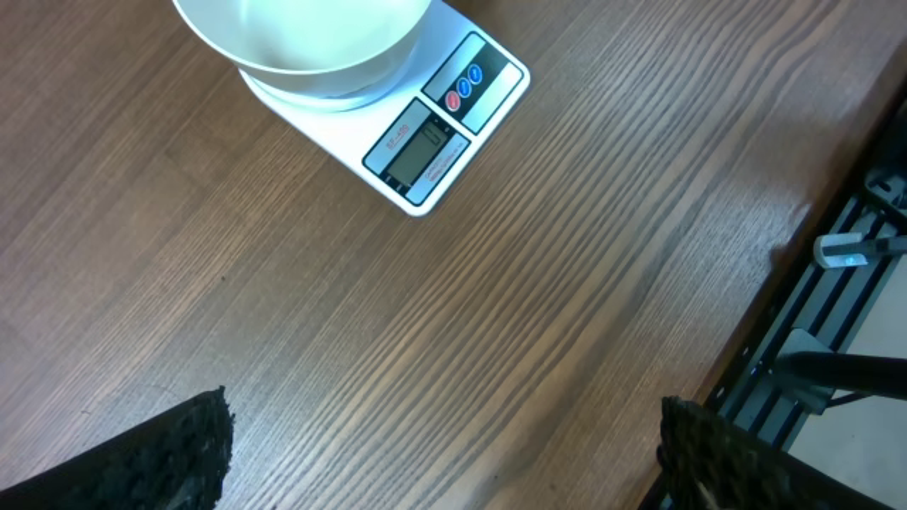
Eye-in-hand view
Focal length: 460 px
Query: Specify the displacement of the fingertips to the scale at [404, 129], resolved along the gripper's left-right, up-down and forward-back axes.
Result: Left by 3.8 cm, up by 0.6 cm, forward by 28.1 cm
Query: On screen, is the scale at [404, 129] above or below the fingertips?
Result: Above
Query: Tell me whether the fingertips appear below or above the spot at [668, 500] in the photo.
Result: Above
